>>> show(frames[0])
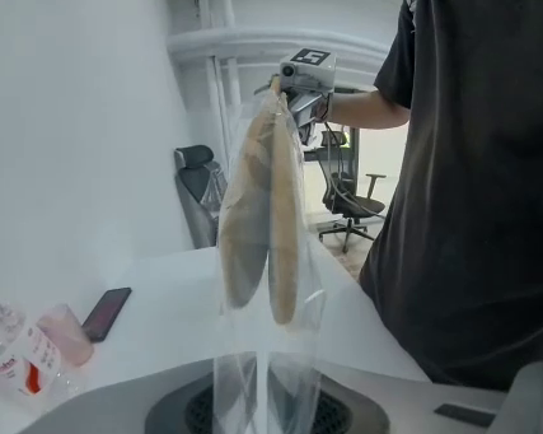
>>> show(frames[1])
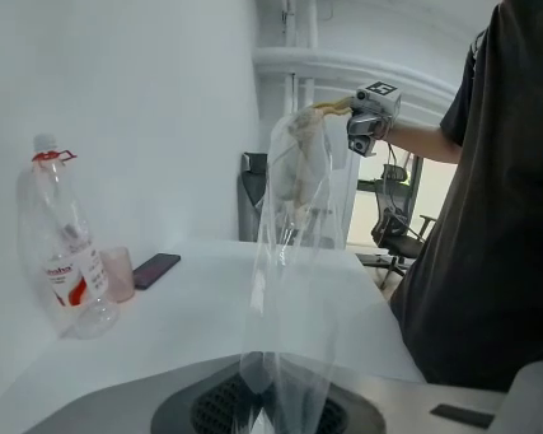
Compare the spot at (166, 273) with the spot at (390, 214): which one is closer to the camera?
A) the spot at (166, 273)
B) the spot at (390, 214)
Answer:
A
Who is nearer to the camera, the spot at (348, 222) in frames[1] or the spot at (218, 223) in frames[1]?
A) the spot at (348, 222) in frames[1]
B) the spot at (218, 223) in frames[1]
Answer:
B
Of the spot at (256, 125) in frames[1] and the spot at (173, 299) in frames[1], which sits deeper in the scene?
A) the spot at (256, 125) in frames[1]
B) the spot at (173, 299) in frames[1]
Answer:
A
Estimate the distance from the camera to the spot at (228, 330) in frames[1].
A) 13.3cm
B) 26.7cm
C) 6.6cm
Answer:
B
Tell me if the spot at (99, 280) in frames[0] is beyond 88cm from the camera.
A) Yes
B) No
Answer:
B
